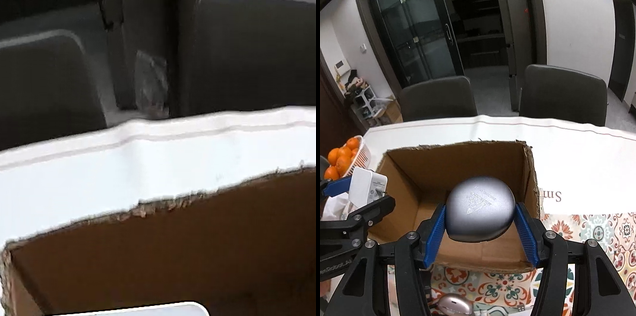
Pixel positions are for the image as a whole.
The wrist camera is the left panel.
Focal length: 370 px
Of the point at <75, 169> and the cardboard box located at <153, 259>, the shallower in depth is the cardboard box located at <153, 259>.
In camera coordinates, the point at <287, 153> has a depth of 44.1 centimetres.
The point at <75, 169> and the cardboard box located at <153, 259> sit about 25.1 centimetres from each other.
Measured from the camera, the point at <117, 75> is 165.5 centimetres away.
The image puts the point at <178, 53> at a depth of 152.3 centimetres.
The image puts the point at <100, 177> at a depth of 42.3 centimetres.
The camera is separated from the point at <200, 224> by 19.8 centimetres.
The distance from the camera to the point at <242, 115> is 49.7 centimetres.
